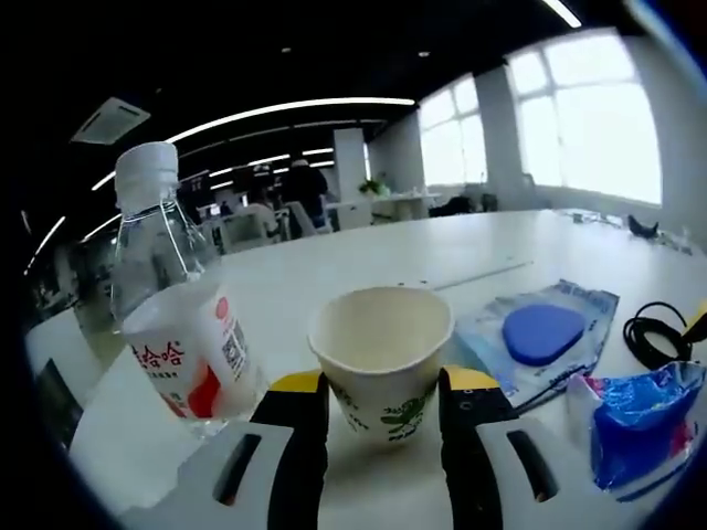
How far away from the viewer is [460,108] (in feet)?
9.216

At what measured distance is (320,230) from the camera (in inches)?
89.53

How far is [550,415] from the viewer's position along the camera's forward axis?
10.2 cm

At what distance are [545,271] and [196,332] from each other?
438 mm

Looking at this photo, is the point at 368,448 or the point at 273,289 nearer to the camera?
the point at 368,448

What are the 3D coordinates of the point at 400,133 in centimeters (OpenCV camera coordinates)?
(55.1, -312.1, 462.5)

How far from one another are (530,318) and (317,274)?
13.83 inches

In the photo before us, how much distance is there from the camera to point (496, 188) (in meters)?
2.635

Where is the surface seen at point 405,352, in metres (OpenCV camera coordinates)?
(0.017, 0.047, 0.128)

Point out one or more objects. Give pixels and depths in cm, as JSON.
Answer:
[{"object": "paper cup", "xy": [380, 353], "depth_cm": 13.1}, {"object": "bottle", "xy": [177, 310], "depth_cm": 5.8}]

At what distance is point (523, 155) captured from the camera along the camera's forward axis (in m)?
2.095

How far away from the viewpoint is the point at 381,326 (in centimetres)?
13.1

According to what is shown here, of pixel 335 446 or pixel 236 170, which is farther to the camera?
pixel 236 170

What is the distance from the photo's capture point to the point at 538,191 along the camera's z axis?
206.4 centimetres

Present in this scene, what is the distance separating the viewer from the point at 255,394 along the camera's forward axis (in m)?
0.087

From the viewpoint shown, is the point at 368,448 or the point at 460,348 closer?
the point at 368,448

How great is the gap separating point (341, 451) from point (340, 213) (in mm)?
2944

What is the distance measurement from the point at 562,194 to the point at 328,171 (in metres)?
5.175
